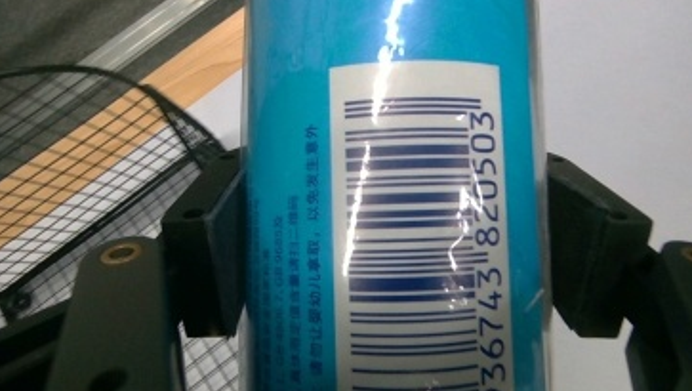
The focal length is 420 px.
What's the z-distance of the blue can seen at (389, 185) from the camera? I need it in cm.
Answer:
~6.5 centimeters
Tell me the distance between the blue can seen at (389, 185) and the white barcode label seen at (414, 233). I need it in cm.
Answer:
~0.8 centimeters
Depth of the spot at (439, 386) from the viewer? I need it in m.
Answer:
~0.063 meters
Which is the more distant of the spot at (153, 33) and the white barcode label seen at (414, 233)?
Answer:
the spot at (153, 33)
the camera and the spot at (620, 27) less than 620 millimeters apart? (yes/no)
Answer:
yes
